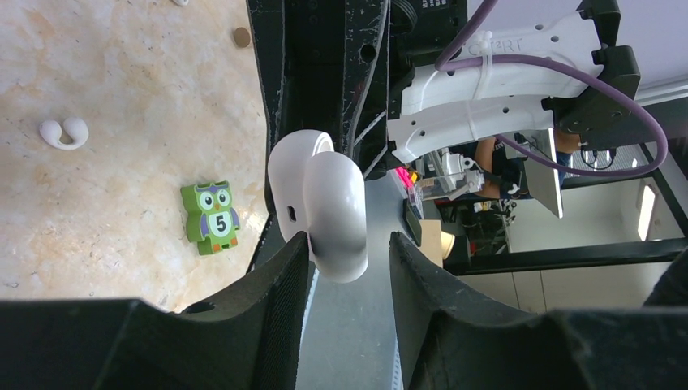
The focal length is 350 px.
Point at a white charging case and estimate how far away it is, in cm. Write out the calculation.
Location: (314, 175)
Opposite edges: (305, 130), (338, 282)
Span in the image = sqrt((338 - 305)**2 + (282 - 130)**2) = 156 px
Real span ~ 6.1 cm
Distance = focal length * real span / span in the image = 350 * 6.1 / 156 = 13.7 cm
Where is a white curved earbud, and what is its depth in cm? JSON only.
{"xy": [75, 125], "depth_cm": 25.1}
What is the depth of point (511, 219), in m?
5.31
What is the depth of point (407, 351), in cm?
10.1
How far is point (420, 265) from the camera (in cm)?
10.4
